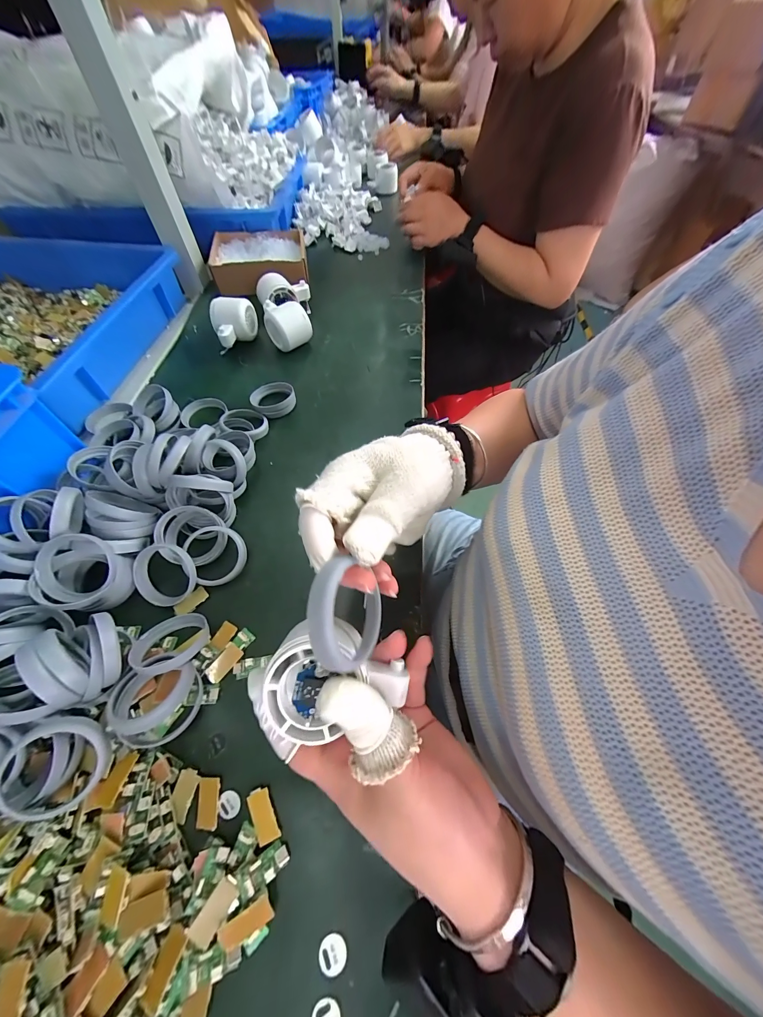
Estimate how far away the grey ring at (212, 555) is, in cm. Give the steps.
Opposite edges: (205, 526), (227, 583)
Real span ≈ 6.1 cm
Apparent span = sqrt((227 - 205)^2 + (583 - 526)^2) = 61 px
Focal length ≈ 320 px
Depth = focal length * real span / apparent span = 320 * 6.1 / 61 = 32.0 cm
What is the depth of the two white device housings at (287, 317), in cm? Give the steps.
Opposite edges: (278, 273), (285, 352)
Real span ≈ 12.8 cm
Apparent span = sqrt((285 - 278)^2 + (352 - 273)^2) = 79 px
Depth = focal length * real span / apparent span = 320 * 12.8 / 79 = 51.8 cm
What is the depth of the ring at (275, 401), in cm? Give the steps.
Opposite edges: (249, 400), (296, 400)
Real span ≈ 6.5 cm
Apparent span = 296 - 249 = 47 px
Depth = focal length * real span / apparent span = 320 * 6.5 / 47 = 44.3 cm
